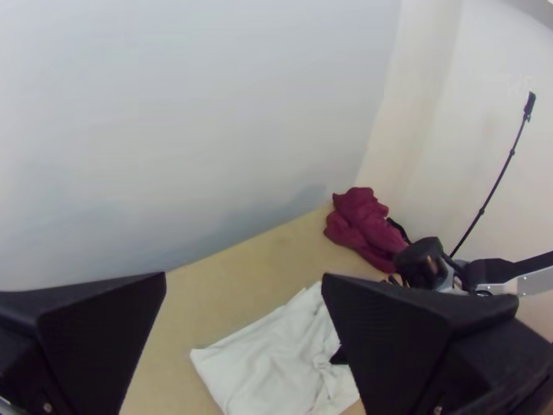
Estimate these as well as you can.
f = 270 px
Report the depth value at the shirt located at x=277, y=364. approximately 357 millimeters
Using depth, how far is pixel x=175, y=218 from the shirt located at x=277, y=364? approximately 373 millimeters
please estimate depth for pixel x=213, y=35 approximately 383 millimeters
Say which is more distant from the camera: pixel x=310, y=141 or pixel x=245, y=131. pixel x=310, y=141
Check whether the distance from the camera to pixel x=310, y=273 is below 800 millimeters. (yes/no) yes
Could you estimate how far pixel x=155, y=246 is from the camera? approximately 553 millimeters
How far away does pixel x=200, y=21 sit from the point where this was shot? approximately 350 millimeters
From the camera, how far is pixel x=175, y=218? approximately 555 millimeters
